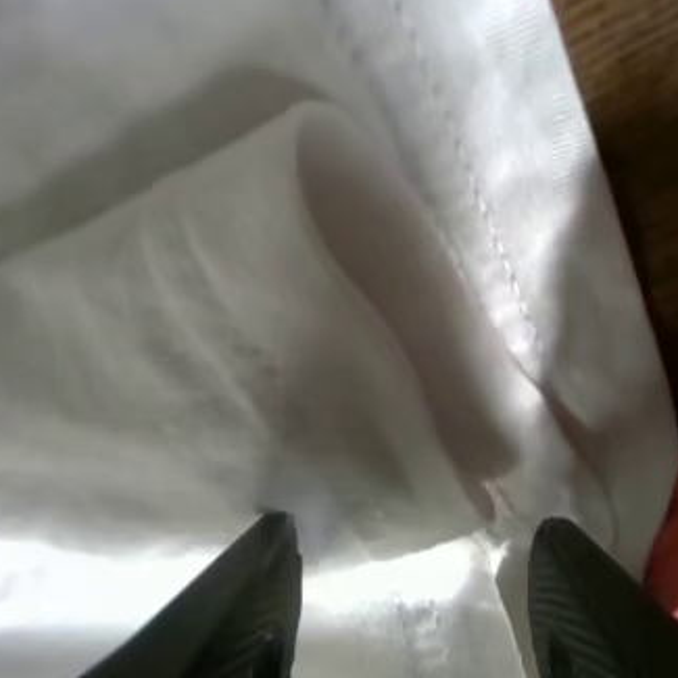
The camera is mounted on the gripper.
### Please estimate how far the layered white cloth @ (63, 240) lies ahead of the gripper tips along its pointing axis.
1.2 centimetres

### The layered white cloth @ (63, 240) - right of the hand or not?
No

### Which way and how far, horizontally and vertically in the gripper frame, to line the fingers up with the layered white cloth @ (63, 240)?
Left: 4.6 centimetres and up: 4.1 centimetres

